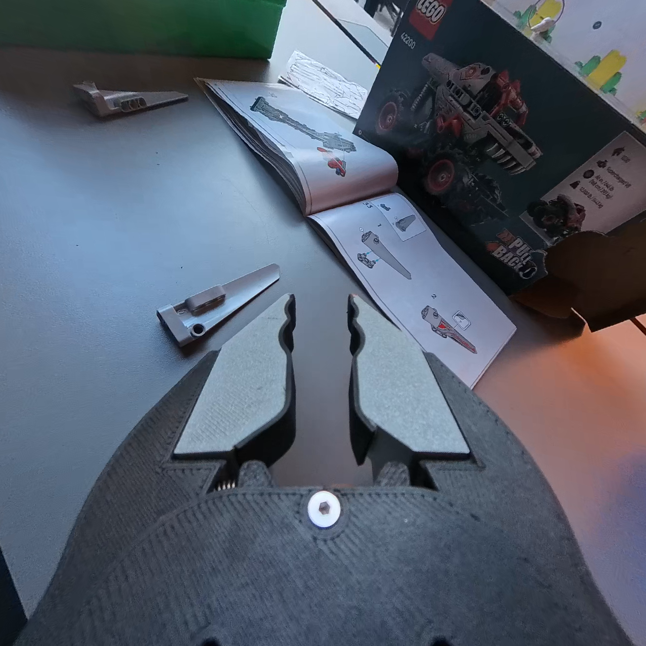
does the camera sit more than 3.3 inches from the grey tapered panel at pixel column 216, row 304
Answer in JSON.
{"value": true}
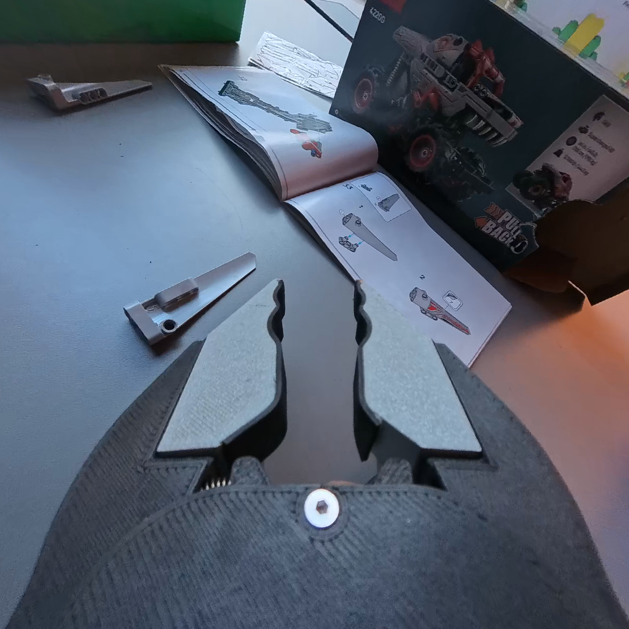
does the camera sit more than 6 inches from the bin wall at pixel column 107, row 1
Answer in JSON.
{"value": true}
